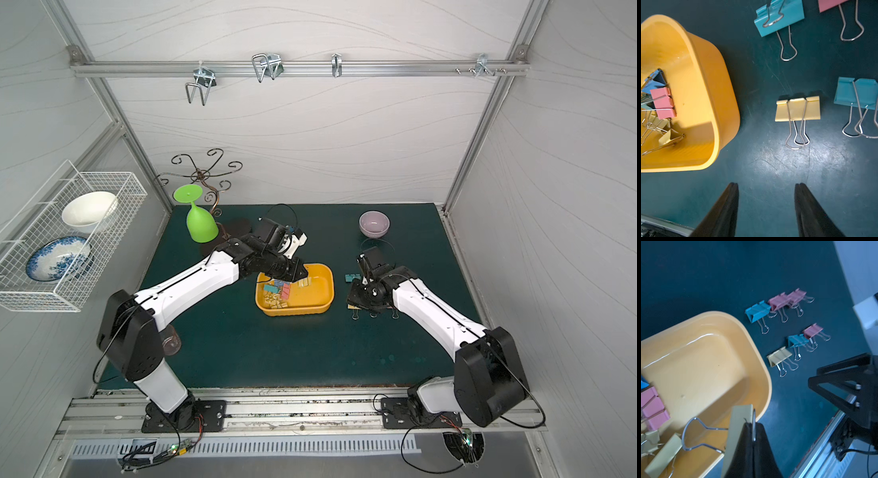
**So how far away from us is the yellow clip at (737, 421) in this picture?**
About 0.104 meters

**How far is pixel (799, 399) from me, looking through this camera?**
About 0.338 meters

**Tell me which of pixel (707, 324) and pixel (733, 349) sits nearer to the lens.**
Pixel (707, 324)

